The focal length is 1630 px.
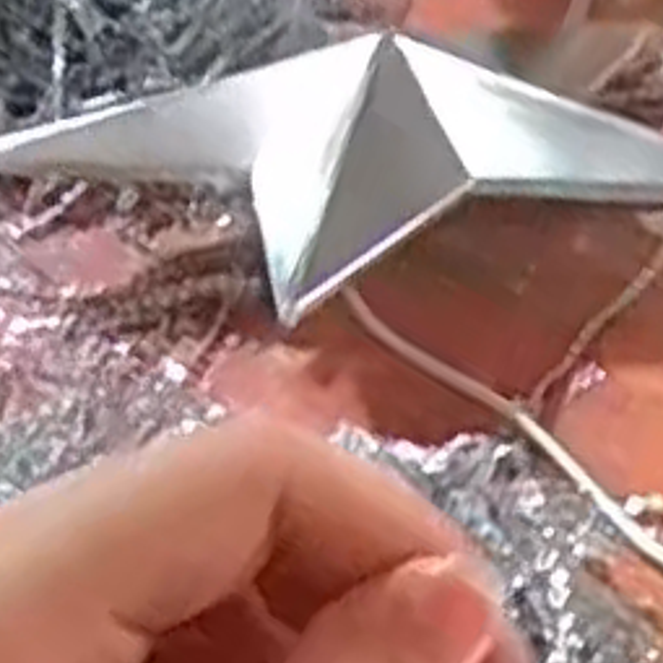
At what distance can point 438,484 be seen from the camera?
15.75 inches

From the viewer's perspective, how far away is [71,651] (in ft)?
0.596

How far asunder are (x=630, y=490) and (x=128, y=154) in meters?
0.238

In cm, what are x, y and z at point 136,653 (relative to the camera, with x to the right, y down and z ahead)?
(-2.3, 3.8, 19.0)

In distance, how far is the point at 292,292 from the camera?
1.459ft

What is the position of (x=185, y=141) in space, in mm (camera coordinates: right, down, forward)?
(-53, -69, 597)

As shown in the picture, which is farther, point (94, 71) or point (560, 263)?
point (94, 71)

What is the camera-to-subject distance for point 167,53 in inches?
24.31

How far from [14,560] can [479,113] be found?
0.373 m

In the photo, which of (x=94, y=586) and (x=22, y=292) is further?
(x=22, y=292)

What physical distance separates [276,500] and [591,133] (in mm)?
390

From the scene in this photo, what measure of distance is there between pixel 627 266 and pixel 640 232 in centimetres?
1.3

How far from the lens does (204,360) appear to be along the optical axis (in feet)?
1.751

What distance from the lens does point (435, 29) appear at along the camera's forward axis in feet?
2.346

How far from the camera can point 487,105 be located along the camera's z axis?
0.543 m

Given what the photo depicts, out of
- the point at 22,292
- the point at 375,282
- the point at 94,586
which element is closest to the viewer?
the point at 94,586

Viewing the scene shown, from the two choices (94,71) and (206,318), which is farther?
(94,71)

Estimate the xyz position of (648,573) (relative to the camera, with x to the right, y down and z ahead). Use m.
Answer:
(0.084, 0.064, 0.433)

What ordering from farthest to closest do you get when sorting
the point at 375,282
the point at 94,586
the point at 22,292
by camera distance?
the point at 22,292
the point at 375,282
the point at 94,586

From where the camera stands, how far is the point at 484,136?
1.737 ft

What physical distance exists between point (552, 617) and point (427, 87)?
0.681 ft

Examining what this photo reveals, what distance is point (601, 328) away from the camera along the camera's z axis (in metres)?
0.515
